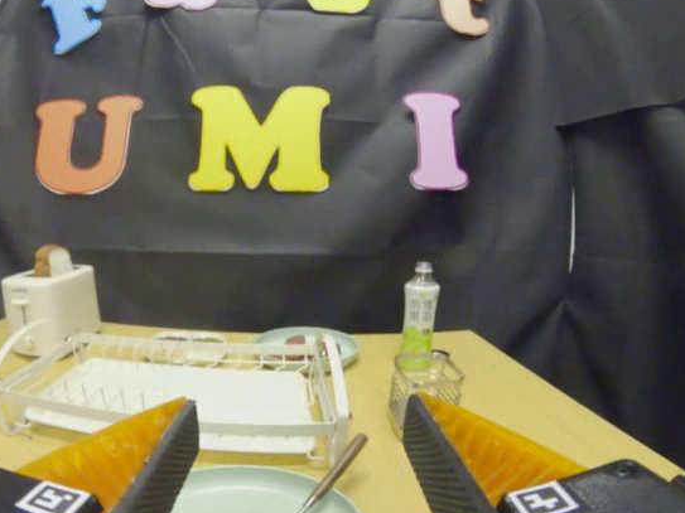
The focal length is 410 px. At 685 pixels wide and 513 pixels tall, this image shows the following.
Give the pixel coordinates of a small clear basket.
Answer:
(427, 380)

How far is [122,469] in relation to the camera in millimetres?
84

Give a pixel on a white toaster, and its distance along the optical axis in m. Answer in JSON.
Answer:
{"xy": [51, 303], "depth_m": 0.540}

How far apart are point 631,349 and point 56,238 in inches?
57.14

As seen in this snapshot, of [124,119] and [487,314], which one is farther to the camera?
[487,314]

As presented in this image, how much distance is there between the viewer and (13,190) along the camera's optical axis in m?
0.774

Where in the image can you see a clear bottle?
[419, 318]

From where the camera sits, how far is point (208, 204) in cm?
91.0

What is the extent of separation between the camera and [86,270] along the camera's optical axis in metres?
0.689

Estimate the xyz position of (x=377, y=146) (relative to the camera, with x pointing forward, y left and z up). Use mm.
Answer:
(965, -90, 308)

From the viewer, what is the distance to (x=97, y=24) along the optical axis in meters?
0.769

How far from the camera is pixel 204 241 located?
916 mm

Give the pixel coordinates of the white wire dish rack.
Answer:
(174,391)

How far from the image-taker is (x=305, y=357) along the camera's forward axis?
1.952ft

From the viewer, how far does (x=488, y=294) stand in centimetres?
102.9

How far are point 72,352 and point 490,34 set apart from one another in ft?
4.515

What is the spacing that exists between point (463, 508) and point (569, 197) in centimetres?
116.0

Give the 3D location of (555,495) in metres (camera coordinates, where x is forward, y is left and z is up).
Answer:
(0.066, -0.050, -0.062)

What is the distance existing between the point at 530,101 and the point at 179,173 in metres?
0.982

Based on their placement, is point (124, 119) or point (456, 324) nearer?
point (124, 119)

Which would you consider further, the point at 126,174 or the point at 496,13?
the point at 496,13
